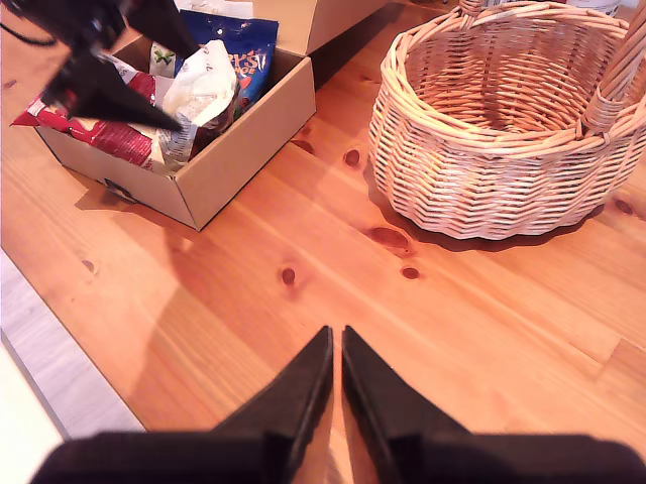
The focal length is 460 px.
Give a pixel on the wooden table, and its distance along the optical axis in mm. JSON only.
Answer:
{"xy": [303, 251], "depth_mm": 400}

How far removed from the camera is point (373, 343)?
0.344 m

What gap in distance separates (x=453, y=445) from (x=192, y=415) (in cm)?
30.3

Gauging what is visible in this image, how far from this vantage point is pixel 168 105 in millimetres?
402

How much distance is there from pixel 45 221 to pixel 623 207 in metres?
0.533

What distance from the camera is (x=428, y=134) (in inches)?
12.45

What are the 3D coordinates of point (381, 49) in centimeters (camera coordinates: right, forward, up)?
(6.5, 58.0, 24.7)

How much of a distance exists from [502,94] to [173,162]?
325 millimetres

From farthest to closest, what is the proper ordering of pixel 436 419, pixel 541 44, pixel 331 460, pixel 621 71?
1. pixel 541 44
2. pixel 331 460
3. pixel 621 71
4. pixel 436 419

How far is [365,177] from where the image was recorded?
1.473 ft

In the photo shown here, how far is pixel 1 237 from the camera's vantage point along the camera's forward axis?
43.4cm

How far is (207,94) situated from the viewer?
39.9 centimetres

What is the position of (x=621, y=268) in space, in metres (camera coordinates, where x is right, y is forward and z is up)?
(0.233, 0.367, -0.019)

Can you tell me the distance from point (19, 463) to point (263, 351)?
0.587ft

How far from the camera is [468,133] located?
299 mm

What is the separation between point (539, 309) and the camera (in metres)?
0.351

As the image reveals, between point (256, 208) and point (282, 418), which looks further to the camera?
point (256, 208)
